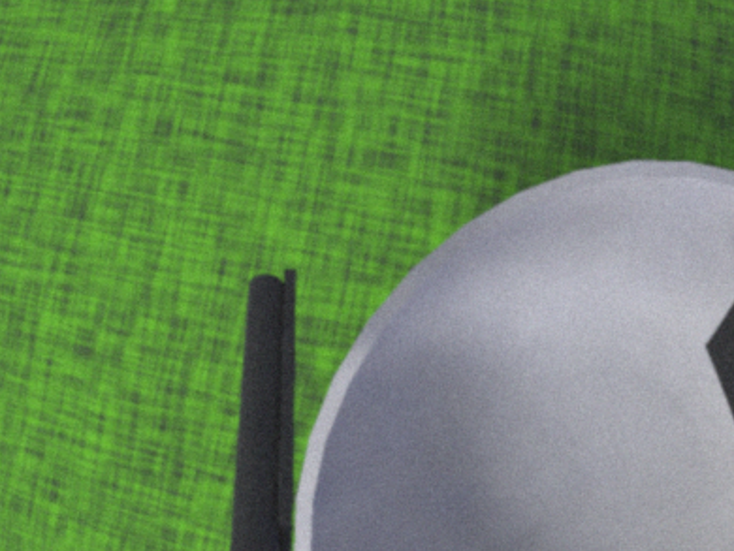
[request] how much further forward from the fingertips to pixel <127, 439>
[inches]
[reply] 0.5 in.
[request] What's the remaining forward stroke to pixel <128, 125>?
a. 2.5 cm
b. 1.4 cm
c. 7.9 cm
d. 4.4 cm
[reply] c
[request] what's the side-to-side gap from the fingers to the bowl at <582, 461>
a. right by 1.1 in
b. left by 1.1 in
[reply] a
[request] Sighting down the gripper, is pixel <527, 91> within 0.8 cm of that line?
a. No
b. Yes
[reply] a
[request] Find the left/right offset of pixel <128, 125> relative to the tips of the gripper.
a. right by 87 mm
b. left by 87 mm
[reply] b
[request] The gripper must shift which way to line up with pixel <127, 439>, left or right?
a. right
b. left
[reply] b
